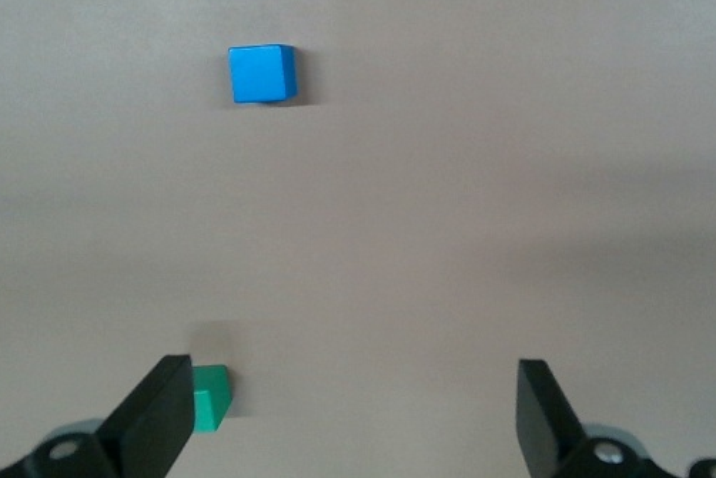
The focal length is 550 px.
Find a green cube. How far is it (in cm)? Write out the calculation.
Location: (211, 377)
Edge pixels: (211, 365), (213, 431)
Apparent size = sqrt((213 - 211)^2 + (431 - 365)^2) = 66 px
Physical size ≈ 6.6 cm
Depth = focal length * physical size / apparent size = 550 * 6.6 / 66 = 55.0 cm
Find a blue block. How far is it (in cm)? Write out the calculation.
Location: (261, 70)
Edge pixels: (231, 76), (295, 71)
Apparent size = sqrt((295 - 231)^2 + (76 - 71)^2) = 64 px
Physical size ≈ 5.7 cm
Depth = focal length * physical size / apparent size = 550 * 5.7 / 64 = 49.0 cm
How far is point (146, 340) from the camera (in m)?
0.599
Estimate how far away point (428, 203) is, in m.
0.558
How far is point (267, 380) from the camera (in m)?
0.605
